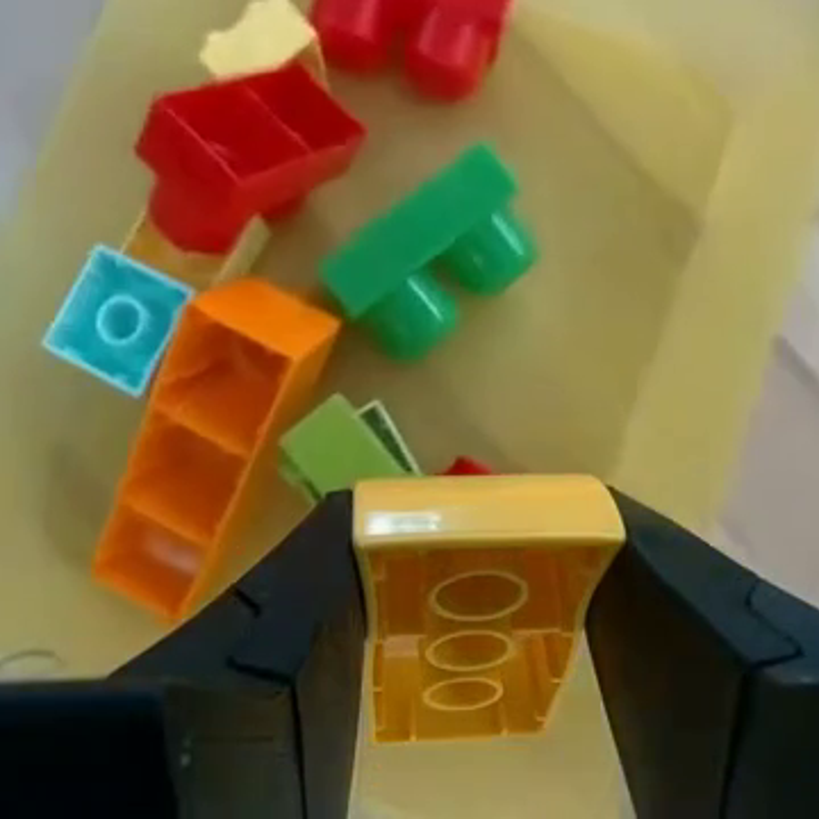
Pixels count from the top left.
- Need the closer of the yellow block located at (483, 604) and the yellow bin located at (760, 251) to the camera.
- The yellow block.
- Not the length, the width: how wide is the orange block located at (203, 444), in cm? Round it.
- 4 cm.
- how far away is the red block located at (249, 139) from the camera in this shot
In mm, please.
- 205 mm.
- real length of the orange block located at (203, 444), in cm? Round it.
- 10 cm.
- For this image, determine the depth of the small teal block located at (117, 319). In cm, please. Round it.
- 20 cm.
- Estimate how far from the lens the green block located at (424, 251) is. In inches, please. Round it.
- 8 in.
